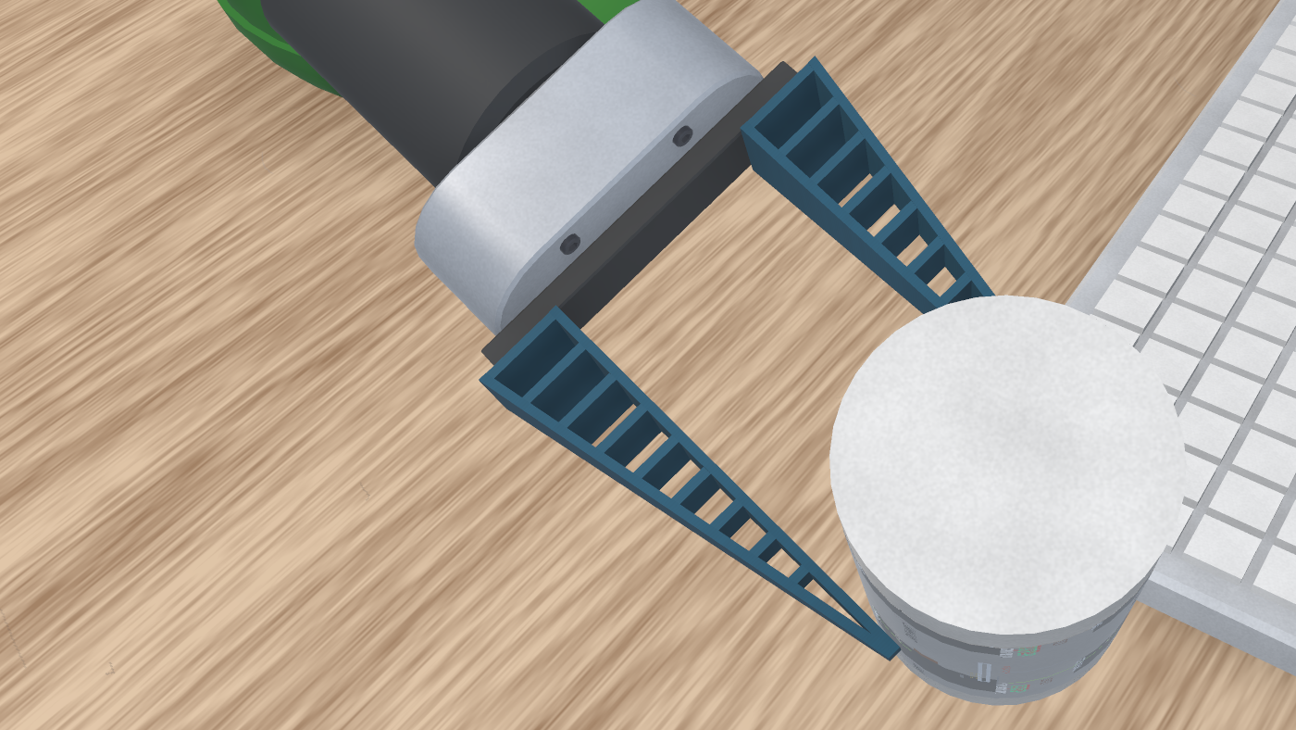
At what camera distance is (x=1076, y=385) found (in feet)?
0.88

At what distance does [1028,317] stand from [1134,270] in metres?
0.27

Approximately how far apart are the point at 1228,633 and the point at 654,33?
221 millimetres

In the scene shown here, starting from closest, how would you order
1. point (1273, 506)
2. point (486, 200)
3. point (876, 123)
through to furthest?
1. point (486, 200)
2. point (1273, 506)
3. point (876, 123)

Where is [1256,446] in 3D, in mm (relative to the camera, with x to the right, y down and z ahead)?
(172, 23, 469)

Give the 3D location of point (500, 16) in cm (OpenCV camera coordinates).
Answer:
(-3.3, -7.7, 36.7)

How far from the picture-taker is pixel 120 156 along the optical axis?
0.58 metres

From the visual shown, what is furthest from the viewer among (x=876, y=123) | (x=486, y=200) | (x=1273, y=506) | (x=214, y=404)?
(x=876, y=123)

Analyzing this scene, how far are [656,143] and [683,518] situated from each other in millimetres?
80

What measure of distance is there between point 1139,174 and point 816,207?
0.846 ft

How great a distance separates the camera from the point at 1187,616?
442 mm

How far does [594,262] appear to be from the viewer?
1.193 ft

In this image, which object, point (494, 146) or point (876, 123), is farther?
point (876, 123)

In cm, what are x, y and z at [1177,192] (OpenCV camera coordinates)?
(17.6, -5.7, 54.9)

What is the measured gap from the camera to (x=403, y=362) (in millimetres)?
512

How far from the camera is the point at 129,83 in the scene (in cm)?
61.2

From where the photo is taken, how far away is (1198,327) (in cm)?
50.3

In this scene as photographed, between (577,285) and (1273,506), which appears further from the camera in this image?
(1273,506)

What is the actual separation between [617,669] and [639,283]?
0.15 metres

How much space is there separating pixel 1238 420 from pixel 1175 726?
101mm

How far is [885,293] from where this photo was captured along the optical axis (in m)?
0.54

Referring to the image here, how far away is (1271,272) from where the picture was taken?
52.1 centimetres
